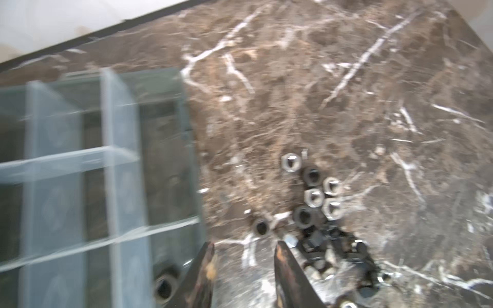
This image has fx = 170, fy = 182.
What's the depth of the silver nut seen at (290, 159) in this frame, in cm? Reply in plain English.
Answer: 22.0 cm or so.
Can you tell whether the silver nut seen at (290, 159) is broader than 6.4 cm?
Answer: No
